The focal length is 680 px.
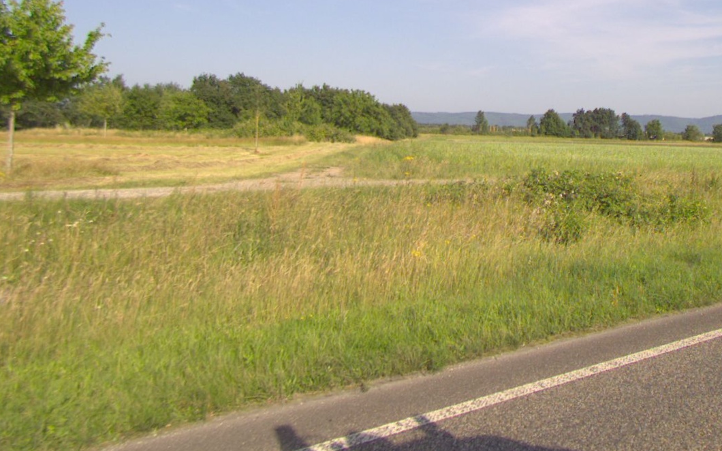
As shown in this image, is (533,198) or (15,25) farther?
(15,25)

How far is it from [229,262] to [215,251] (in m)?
0.45

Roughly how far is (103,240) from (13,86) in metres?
11.6

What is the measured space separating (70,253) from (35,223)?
3.83 feet

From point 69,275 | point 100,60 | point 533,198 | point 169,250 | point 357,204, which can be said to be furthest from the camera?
point 100,60

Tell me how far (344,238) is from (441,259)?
1.45m

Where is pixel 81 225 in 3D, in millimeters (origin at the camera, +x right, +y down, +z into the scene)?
(-3480, -41, 9163)

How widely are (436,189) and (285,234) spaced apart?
393 cm

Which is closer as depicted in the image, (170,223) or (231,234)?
(170,223)

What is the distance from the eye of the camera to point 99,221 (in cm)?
995

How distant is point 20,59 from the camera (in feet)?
60.4

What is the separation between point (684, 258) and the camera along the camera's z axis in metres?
9.73

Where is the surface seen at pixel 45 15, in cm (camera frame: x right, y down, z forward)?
(-769, -504, 1746)

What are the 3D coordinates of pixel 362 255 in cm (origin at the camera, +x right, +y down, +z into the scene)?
(4, 38, 946)

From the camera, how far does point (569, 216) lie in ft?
37.4

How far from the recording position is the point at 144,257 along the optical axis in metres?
8.80

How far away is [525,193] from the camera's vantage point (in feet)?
45.7

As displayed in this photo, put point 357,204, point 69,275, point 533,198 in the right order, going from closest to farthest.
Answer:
point 69,275 < point 357,204 < point 533,198

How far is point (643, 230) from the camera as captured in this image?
13.0 metres

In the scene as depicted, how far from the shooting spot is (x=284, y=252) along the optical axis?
8.69 m

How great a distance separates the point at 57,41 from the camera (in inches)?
700

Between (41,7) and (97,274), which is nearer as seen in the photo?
(97,274)

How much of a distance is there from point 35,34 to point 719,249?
15915 mm
